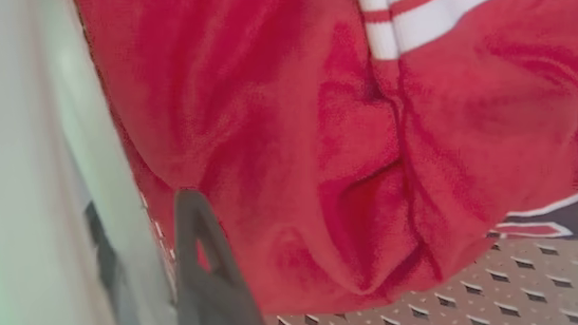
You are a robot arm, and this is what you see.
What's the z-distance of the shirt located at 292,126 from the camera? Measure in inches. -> 7 in
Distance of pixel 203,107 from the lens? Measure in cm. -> 17 cm
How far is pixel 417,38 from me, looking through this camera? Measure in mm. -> 181 mm
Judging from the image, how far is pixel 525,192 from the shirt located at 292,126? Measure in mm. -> 78 mm
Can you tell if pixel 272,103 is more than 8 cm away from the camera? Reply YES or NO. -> YES
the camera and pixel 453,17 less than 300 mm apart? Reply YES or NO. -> YES
